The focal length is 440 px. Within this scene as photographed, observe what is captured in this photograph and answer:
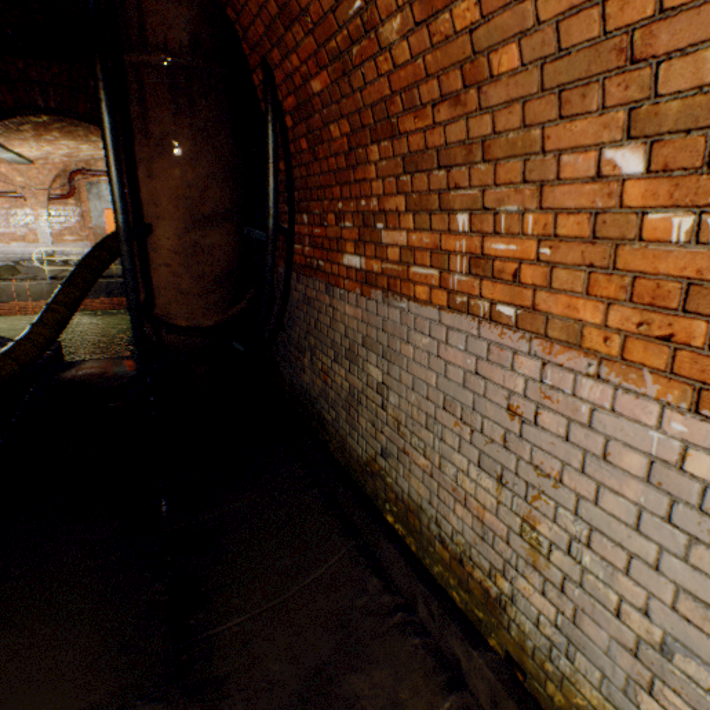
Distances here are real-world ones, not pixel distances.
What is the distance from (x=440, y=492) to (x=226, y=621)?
1802mm

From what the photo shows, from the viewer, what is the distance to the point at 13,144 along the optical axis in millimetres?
13477

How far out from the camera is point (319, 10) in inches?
92.4

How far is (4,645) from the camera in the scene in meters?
3.07

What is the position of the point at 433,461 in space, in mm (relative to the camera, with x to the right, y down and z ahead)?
(461, 614, 2524)

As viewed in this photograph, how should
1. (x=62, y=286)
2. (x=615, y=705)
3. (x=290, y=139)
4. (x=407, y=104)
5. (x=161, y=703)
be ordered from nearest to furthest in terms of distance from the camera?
(x=615, y=705) < (x=407, y=104) < (x=161, y=703) < (x=290, y=139) < (x=62, y=286)

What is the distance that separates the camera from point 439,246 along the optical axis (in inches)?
85.9

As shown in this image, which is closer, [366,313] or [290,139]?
[366,313]

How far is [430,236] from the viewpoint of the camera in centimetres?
223

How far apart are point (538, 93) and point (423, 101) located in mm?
677

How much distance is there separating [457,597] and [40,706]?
2.54 meters

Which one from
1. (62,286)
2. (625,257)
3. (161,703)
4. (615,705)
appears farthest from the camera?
(62,286)

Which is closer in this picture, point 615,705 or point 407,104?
point 615,705

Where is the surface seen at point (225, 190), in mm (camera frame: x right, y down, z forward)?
(-990, -1266, 3474)

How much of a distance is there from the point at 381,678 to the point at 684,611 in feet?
5.79

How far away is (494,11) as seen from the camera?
58.6 inches

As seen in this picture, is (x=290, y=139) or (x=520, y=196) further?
(x=290, y=139)

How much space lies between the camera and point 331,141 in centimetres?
299

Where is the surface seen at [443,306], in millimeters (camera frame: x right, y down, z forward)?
(457, -246, 2236)

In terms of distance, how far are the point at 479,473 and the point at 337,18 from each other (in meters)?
2.40

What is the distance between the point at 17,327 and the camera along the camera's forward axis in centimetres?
1775

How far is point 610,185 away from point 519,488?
4.13 ft

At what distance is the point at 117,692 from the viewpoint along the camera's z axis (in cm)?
275
